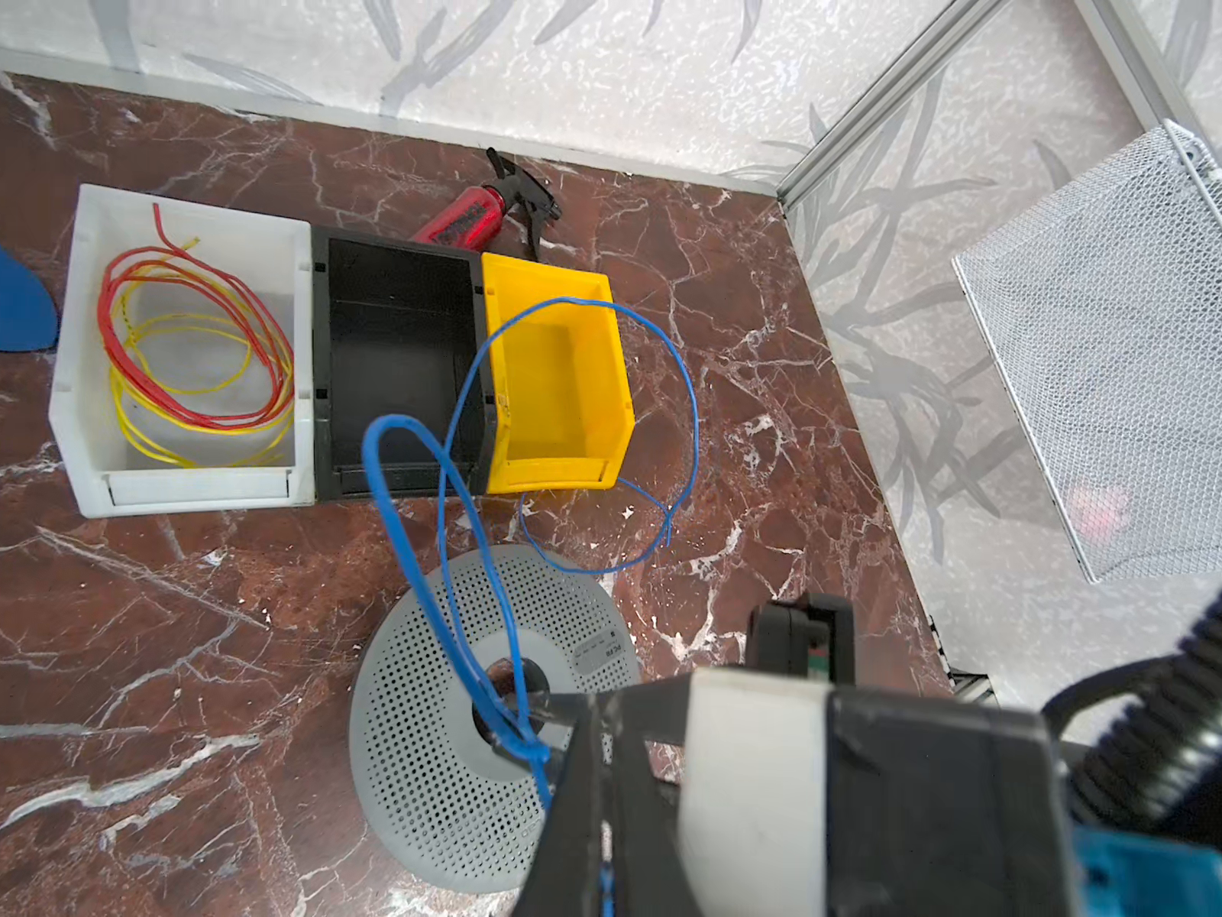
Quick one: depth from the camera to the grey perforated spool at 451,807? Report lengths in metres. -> 0.318 m
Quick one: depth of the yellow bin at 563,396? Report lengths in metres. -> 0.511 m
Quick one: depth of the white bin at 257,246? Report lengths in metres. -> 0.360 m
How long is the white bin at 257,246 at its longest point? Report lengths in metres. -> 0.185 m
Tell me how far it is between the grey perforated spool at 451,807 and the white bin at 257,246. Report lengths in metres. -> 0.374 m
